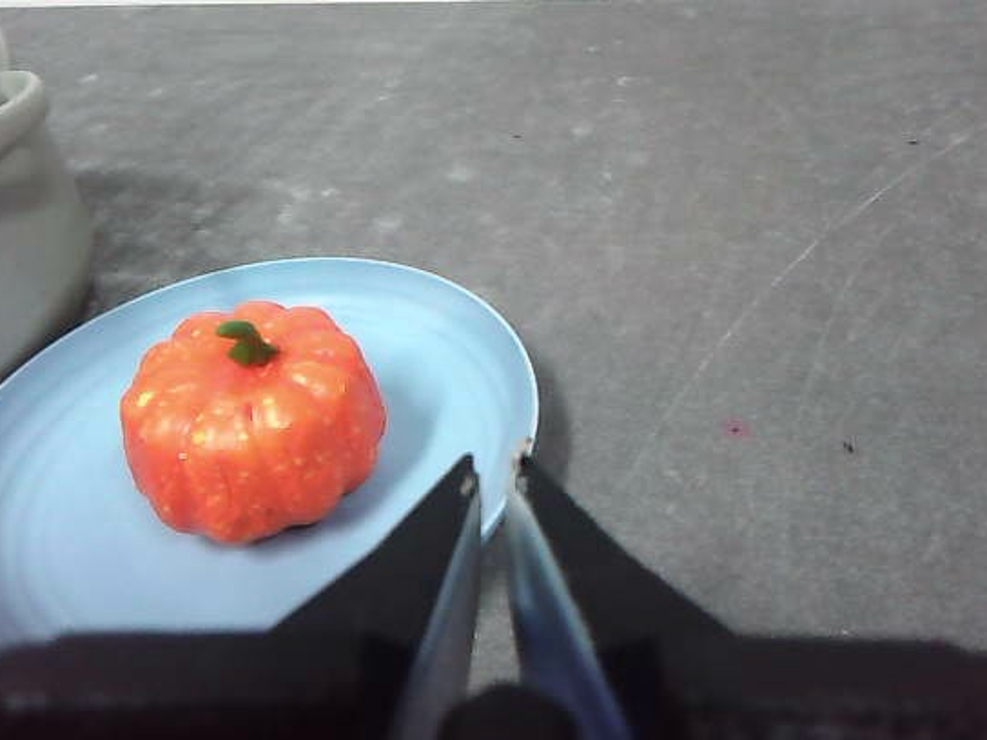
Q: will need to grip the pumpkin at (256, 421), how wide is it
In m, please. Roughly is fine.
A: 0.08
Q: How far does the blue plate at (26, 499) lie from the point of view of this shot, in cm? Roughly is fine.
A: 28
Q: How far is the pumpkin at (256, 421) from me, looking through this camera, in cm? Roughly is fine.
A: 24
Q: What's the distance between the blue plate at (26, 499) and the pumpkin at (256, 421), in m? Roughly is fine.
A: 0.11
